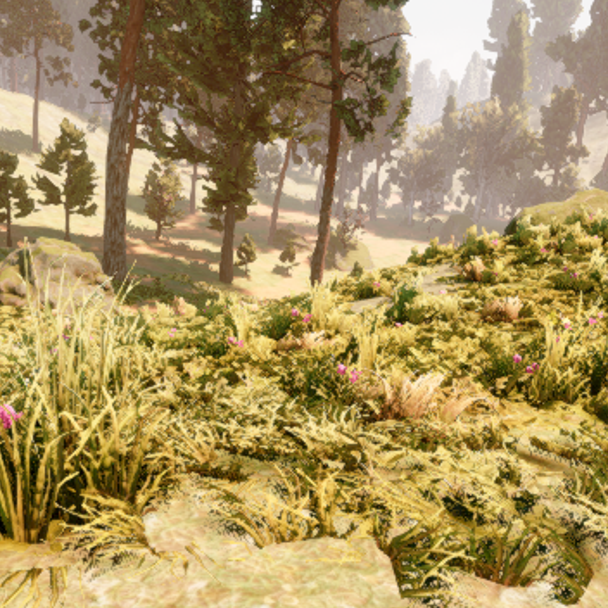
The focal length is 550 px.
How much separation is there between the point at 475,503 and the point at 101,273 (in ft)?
71.6

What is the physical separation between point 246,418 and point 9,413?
38.1 inches

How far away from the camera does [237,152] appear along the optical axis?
41.4 meters

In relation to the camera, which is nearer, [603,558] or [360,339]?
[603,558]

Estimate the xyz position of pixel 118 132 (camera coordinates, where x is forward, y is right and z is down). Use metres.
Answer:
(31.92, -10.01, -9.36)

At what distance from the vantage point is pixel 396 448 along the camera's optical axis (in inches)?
75.7

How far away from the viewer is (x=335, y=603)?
1.02m

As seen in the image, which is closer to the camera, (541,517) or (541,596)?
(541,596)

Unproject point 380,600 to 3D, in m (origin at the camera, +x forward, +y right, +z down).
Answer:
(1.05, 0.15, 0.58)

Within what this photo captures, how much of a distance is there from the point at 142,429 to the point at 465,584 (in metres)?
0.83

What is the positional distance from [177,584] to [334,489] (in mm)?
481

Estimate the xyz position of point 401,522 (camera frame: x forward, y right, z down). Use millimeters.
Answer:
(1397, 258, 571)

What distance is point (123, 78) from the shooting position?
3166cm

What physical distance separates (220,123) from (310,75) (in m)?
25.6

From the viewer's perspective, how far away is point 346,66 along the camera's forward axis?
66.4 meters

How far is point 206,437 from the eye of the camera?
179 centimetres

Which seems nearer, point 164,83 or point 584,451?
point 584,451

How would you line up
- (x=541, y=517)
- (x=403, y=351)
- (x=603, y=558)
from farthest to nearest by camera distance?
(x=403, y=351)
(x=541, y=517)
(x=603, y=558)

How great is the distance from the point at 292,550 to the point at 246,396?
1.33 meters

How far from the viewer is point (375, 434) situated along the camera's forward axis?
200 centimetres

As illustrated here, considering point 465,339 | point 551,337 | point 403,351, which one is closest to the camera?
point 551,337

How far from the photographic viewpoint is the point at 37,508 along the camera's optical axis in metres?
1.15

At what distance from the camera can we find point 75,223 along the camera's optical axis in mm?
58027
